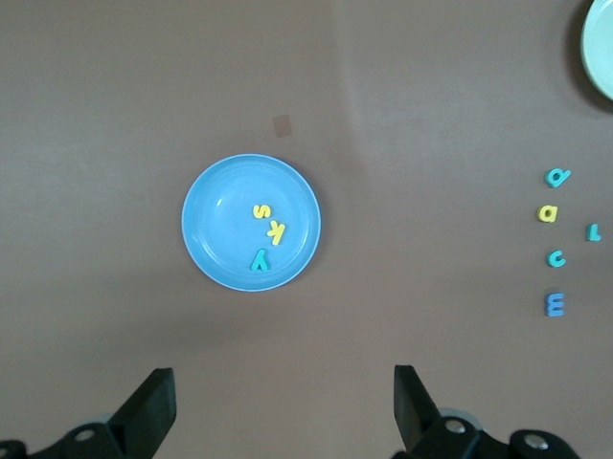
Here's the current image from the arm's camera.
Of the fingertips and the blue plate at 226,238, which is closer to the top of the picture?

The blue plate at 226,238 is nearer the top of the picture than the fingertips.

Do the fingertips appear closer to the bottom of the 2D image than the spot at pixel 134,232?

Yes.

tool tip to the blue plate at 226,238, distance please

The blue plate at 226,238 is 0.406 m away.

